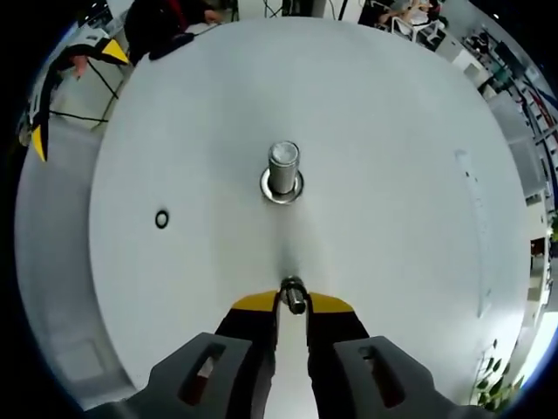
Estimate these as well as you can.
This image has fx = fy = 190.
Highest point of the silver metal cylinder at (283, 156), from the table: 6.6cm.
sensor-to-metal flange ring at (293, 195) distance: 14.8cm.
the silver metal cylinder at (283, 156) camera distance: 10.2cm.
